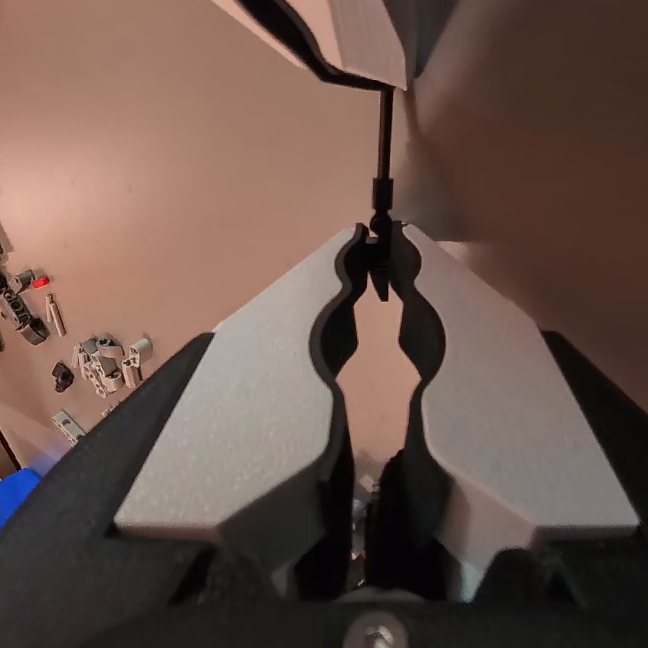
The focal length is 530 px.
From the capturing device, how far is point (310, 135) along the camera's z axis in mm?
152

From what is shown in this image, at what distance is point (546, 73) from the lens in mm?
104

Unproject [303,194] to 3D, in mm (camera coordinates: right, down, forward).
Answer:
(-5, -42, 166)

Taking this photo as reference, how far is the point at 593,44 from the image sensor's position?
9.6 centimetres

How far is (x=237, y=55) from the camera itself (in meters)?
0.155

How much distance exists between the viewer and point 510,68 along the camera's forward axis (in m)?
0.108

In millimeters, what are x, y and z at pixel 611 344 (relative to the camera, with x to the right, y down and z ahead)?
(73, 5, 126)

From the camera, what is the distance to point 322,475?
2.85 inches

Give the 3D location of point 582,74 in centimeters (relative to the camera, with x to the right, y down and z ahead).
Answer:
(5.4, -5.2, 10.0)

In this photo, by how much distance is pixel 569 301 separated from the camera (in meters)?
0.127

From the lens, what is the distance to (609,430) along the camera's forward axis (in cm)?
7.3

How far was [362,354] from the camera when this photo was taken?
187mm
